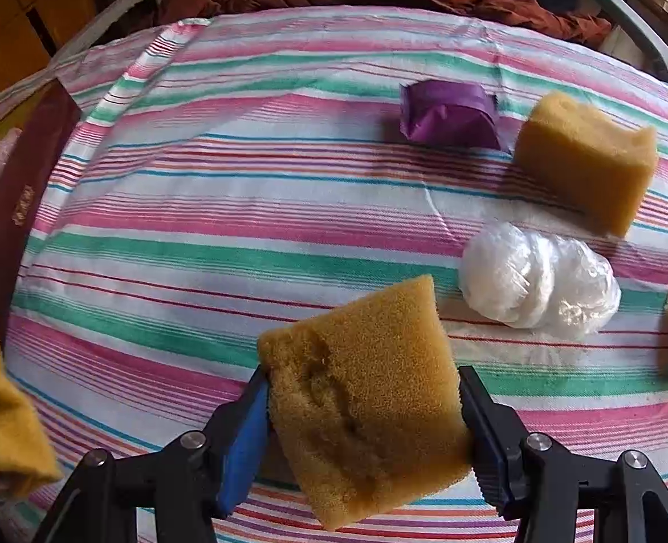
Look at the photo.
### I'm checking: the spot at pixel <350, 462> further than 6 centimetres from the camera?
yes

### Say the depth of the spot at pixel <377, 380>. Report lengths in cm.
10 centimetres

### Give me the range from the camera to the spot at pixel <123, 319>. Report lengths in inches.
6 inches

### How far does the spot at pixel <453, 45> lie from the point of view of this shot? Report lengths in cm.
24 centimetres

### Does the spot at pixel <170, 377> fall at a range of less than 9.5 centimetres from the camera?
no

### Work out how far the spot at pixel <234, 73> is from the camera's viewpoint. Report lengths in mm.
243 millimetres

